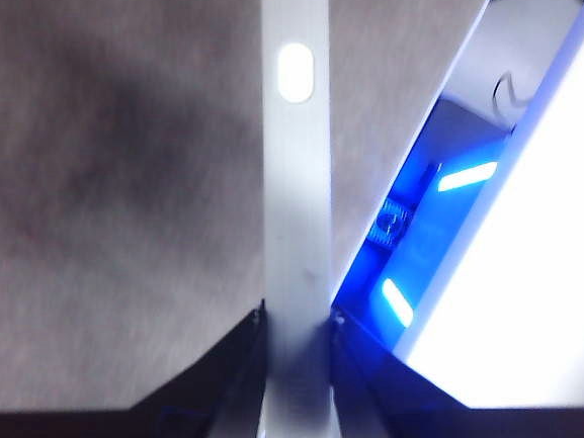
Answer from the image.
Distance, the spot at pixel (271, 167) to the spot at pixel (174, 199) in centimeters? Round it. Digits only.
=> 13
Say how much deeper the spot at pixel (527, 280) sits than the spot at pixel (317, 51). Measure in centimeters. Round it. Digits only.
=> 12
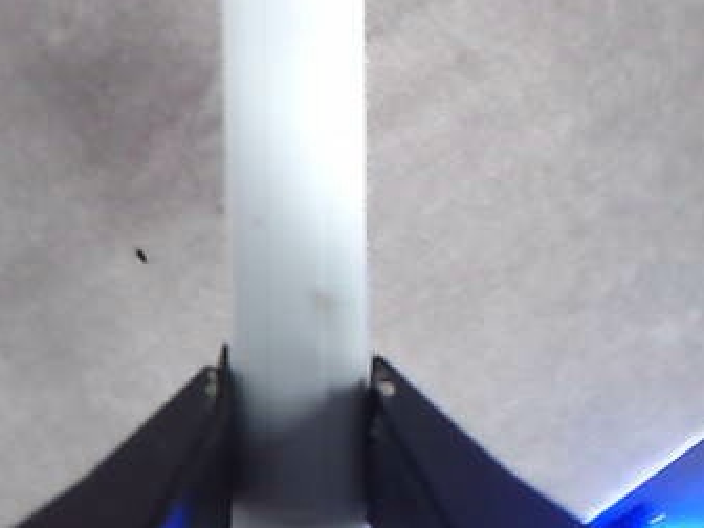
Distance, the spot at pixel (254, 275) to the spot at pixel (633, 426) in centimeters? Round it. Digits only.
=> 25
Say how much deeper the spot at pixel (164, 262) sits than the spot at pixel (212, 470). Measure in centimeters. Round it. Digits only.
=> 21
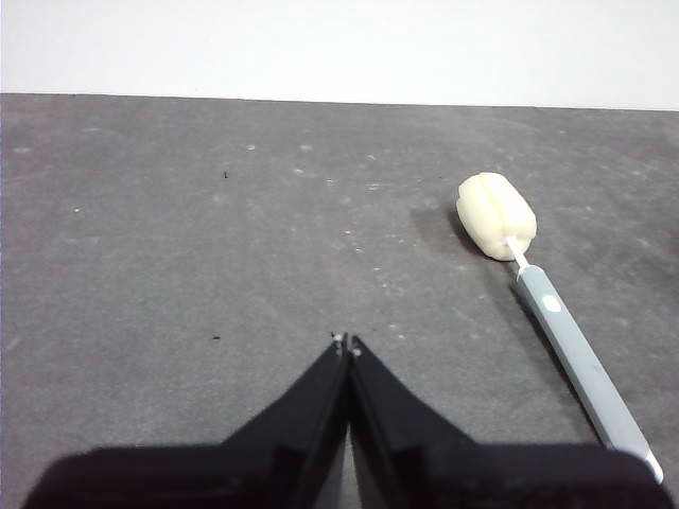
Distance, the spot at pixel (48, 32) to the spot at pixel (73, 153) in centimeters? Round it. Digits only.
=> 24
